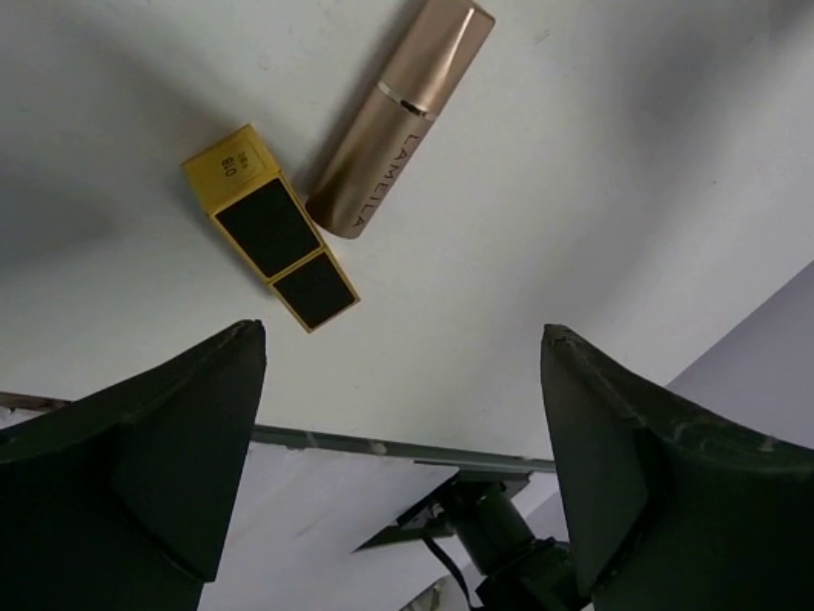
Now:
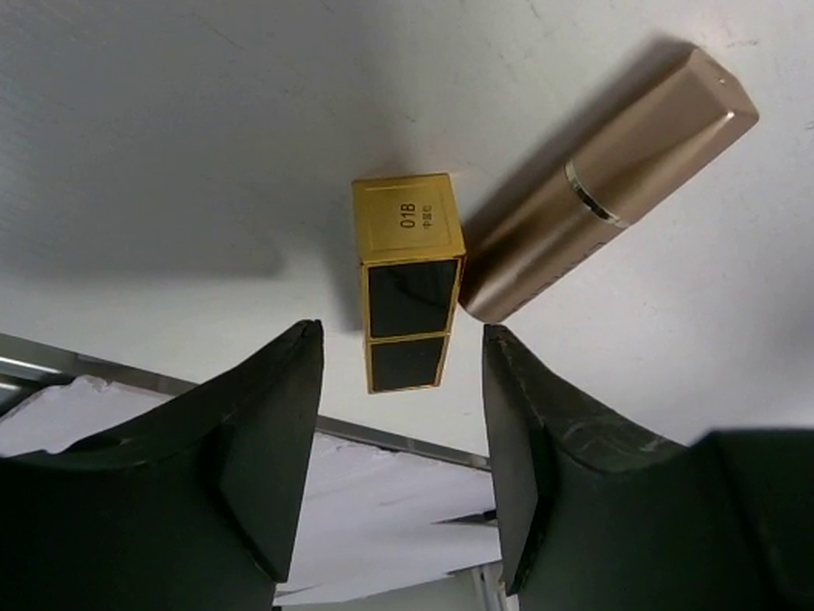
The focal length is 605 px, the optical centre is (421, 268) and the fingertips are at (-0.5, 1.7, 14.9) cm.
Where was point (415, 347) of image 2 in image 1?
[310, 273]
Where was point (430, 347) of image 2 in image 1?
[322, 268]
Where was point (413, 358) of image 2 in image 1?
[317, 284]
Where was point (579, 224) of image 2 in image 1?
[394, 121]
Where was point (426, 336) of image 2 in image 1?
[309, 258]
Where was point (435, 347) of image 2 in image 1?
[326, 266]
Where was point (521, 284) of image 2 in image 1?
[361, 191]
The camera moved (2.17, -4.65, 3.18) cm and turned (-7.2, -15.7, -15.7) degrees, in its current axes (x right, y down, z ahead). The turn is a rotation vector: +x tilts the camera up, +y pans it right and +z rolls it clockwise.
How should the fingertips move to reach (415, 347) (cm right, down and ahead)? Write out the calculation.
Same point in image 1: (310, 273)
Lens distortion: small
Corrected for the turn = (310, 273) rotated by (7.2, 15.7, 15.7) degrees = (488, 190)
Disparity in y = 190 - 347 = -157 px
Pixels from centre = 190 - 268 = -78 px
Depth = (focal length · move down - pixels from centre · move ahead) / disparity = (605 · (-4.65) - (-78) · 3.18) / (-157) = (-2813.25 - (-248.04)) / (-157) = -2565.21 / (-157) = 16.3 cm
Right of the camera = (x - centre x) · depth / focal length = (415 - 421) · 16.3 / 605 = -0.2 cm
Down from the camera = (y - centre y) · depth / focal length = (347 - 268) · 16.3 / 605 = 2.1 cm
From the fingertips = (right, down, depth) - fingertips = (-0.2, 2.1, 16.3) - (-0.5, 1.7, 14.9) = (0.3, 0.4, 1.4) cm
Would closing now pinch that exact spot? maybe
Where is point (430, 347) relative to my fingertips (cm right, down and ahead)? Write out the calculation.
Same point in image 1: (322, 268)
Lens distortion: small
Corrected for the turn = (322, 268) rotated by (7.2, 15.7, 15.7) degrees = (501, 188)
Disparity in y = 188 - 347 = -159 px
Pixels from centre = 188 - 268 = -80 px
Depth = (focal length · move down - pixels from centre · move ahead) / disparity = (605 · (-4.65) - (-80) · 3.18) / (-159) = (-2813.25 - (-254.4)) / (-159) = -2558.85 / (-159) = 16.1 cm
Right of the camera = (x - centre x) · depth / focal length = (430 - 421) · 16.1 / 605 = 0.2 cm
Down from the camera = (y - centre y) · depth / focal length = (347 - 268) · 16.1 / 605 = 2.1 cm
From the fingertips = (right, down, depth) - fingertips = (0.2, 2.1, 16.1) - (-0.5, 1.7, 14.9) = (0.7, 0.4, 1.2) cm
Would closing now pinch that exact spot? maybe
